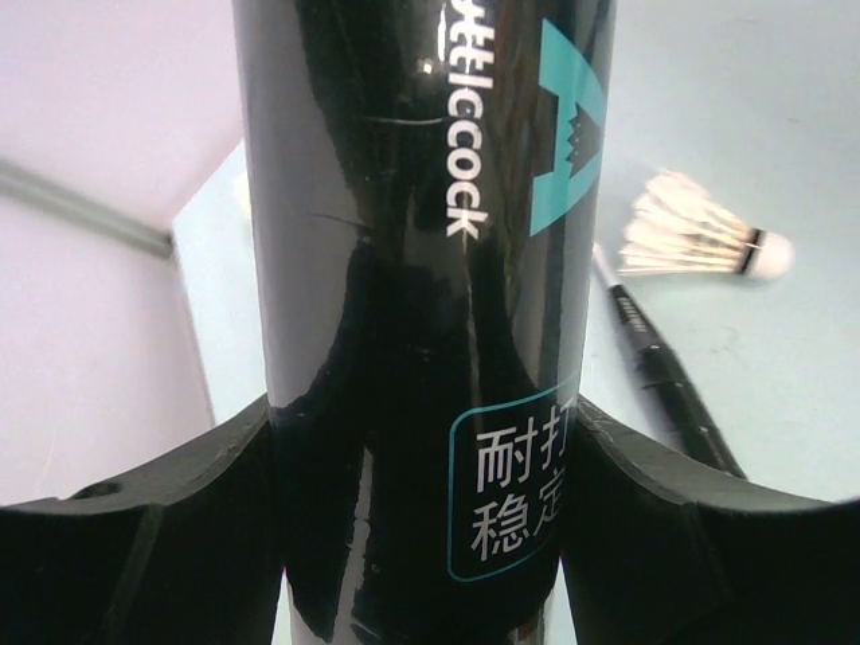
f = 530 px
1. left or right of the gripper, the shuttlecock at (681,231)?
right
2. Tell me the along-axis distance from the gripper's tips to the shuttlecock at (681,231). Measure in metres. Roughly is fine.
about 0.14 metres
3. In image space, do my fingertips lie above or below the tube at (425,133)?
below
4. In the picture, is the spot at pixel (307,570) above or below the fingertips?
below
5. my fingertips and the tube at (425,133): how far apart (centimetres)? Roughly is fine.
about 9 centimetres
